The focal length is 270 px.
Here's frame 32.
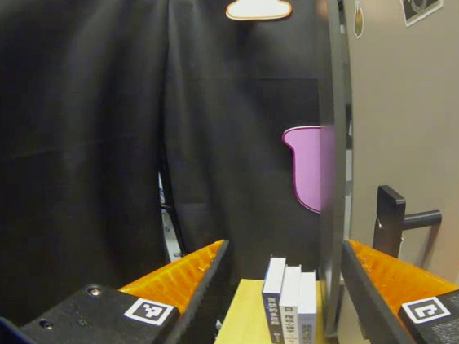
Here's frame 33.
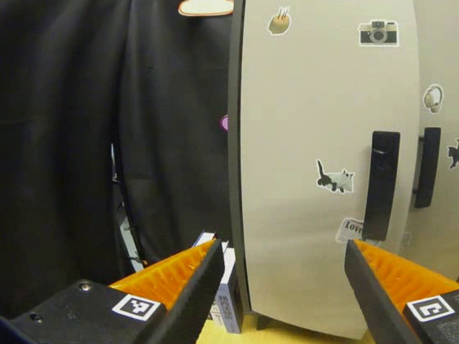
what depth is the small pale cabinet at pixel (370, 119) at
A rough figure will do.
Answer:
10 in
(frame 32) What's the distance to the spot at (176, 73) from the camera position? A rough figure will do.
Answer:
25 in
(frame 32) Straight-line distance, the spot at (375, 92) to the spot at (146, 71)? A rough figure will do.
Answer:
20 in
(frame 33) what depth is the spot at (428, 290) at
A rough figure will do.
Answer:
3 in
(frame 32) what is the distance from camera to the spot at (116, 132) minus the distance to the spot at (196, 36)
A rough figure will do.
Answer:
-4 in
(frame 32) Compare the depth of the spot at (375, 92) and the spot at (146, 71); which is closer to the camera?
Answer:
The spot at (375, 92)
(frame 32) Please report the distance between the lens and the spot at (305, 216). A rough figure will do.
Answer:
28 in
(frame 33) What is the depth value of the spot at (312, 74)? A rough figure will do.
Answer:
11 in
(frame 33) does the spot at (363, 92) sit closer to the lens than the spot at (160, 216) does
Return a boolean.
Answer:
True
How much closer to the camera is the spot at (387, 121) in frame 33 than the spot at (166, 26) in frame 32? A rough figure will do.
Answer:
13 in
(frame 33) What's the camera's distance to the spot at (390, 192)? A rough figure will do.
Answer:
10 in
